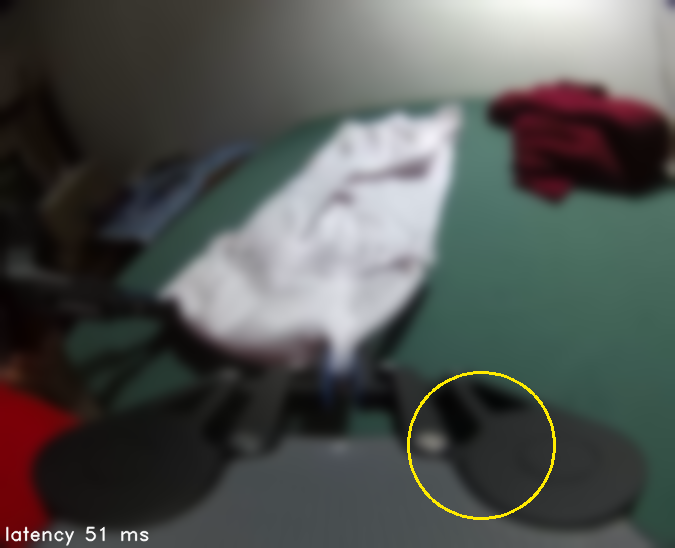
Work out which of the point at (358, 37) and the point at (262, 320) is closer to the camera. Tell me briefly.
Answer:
Going with the point at (262, 320).
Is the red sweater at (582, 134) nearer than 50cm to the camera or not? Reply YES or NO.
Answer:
YES
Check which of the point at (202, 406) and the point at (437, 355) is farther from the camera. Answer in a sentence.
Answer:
The more distant is the point at (437, 355).
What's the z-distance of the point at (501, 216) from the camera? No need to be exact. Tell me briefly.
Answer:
Somewhere near 27cm.
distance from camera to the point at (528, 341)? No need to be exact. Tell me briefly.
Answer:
Around 17cm.
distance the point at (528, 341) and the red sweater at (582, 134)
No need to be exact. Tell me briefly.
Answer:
Roughly 25cm.
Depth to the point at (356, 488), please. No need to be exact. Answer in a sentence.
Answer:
It's 5cm away.
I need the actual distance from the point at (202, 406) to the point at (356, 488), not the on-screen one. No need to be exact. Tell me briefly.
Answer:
Roughly 4cm in a straight line.
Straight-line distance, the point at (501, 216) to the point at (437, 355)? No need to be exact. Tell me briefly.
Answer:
Around 16cm.
